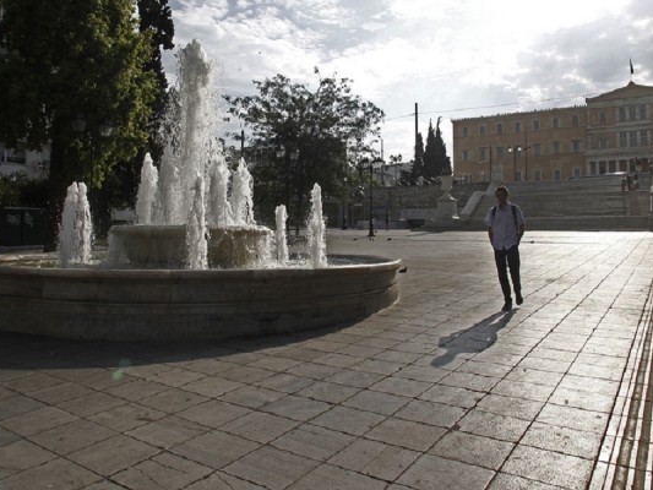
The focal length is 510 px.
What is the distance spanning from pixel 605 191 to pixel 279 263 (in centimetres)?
3698

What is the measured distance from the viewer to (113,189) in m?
31.4

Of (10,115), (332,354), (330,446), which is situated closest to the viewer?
(330,446)

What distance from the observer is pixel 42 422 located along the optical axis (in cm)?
317

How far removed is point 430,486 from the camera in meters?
2.41

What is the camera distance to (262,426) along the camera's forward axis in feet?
10.2

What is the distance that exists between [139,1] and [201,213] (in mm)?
28512

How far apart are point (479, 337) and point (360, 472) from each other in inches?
125

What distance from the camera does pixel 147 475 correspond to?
2508mm

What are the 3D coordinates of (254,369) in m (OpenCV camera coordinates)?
(-0.61, 1.05, 4.28)

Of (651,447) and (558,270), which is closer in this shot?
(651,447)

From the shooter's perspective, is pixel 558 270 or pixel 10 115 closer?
pixel 558 270

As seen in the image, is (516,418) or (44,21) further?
(44,21)

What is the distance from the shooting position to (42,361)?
14.8 feet

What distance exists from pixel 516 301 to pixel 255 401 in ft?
16.3

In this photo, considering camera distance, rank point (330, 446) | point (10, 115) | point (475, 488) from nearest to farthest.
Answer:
point (475, 488)
point (330, 446)
point (10, 115)

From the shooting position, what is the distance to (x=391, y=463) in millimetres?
2634

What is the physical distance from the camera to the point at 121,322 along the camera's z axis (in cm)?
519

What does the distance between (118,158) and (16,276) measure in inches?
601

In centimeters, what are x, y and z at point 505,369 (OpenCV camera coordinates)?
(148, 103, 424)

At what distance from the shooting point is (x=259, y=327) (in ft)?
17.9

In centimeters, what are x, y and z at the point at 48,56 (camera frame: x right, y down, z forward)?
(-881, -596, 1604)

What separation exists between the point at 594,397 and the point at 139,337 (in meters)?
4.11
